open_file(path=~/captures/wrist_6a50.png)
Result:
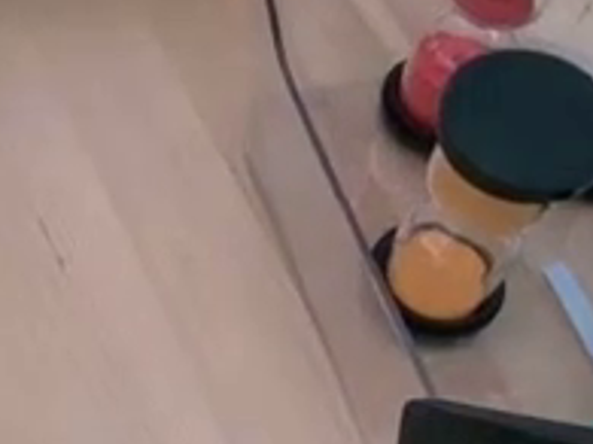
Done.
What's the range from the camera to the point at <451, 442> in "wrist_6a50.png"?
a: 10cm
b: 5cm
a
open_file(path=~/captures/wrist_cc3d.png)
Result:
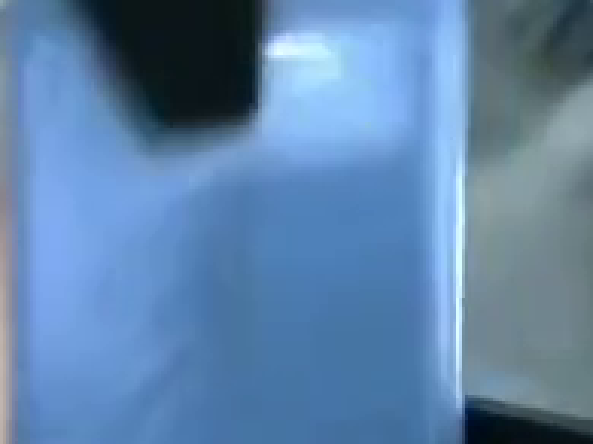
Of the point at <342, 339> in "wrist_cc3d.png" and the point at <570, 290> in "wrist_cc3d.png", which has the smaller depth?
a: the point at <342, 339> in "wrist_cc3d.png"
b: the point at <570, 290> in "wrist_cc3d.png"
a
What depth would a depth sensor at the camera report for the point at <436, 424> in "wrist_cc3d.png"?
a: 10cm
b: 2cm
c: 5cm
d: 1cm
a
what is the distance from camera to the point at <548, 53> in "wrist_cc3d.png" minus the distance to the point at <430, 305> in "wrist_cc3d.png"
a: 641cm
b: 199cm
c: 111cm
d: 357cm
d
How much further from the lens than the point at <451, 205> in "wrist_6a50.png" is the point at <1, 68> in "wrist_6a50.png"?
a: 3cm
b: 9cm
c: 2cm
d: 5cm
b
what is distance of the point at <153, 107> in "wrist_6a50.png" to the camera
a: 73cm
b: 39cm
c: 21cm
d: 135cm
b
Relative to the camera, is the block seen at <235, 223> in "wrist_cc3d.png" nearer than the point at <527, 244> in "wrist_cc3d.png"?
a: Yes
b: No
a
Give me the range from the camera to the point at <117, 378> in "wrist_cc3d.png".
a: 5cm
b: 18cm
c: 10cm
c
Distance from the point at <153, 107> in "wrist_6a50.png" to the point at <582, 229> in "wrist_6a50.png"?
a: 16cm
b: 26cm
a
